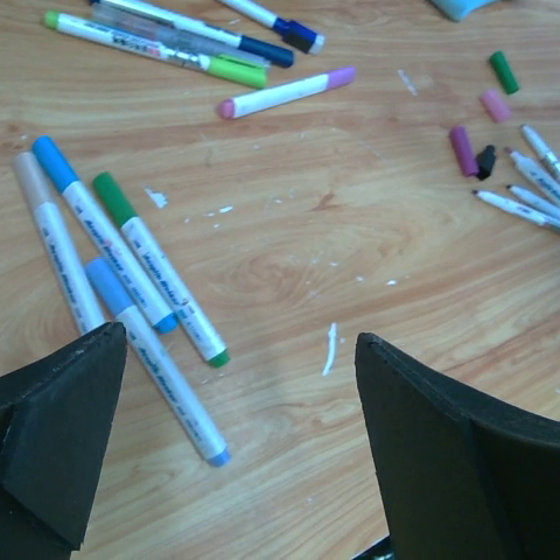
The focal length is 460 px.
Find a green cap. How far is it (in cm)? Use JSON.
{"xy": [109, 191], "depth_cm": 24.6}
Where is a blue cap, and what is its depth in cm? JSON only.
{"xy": [54, 162], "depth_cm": 23.8}
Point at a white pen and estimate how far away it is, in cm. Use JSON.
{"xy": [546, 156], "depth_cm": 41.9}
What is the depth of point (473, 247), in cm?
35.5
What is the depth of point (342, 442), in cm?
26.5
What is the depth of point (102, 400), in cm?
12.7
